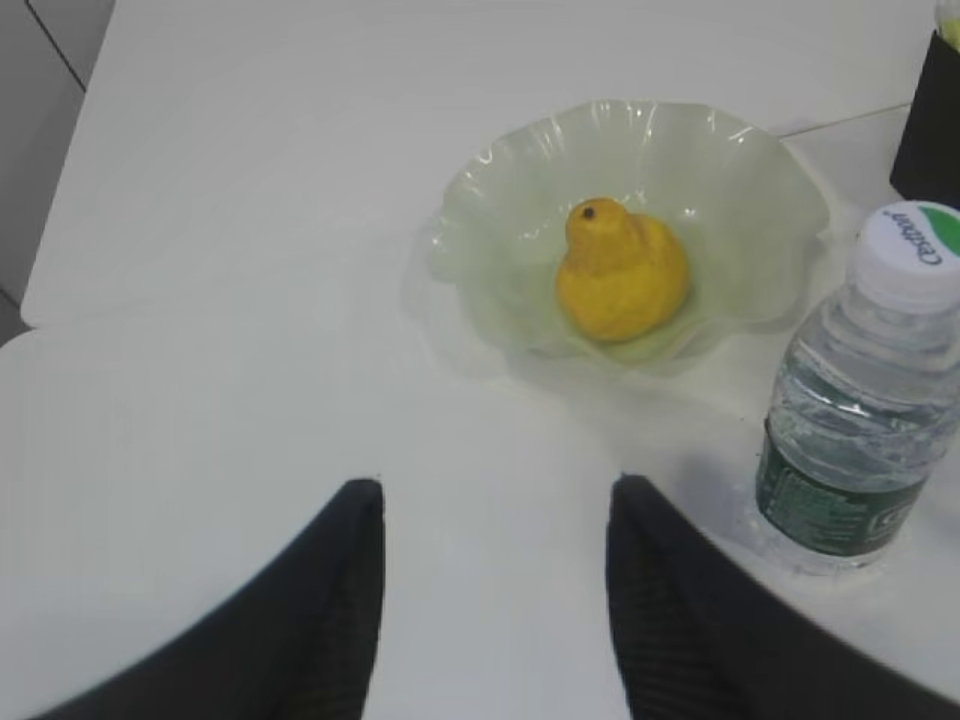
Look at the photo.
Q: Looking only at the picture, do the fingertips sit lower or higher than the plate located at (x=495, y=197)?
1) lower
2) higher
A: 1
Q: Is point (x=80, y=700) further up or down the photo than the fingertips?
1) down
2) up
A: 1
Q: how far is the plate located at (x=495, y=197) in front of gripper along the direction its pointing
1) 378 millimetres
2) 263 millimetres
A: 1
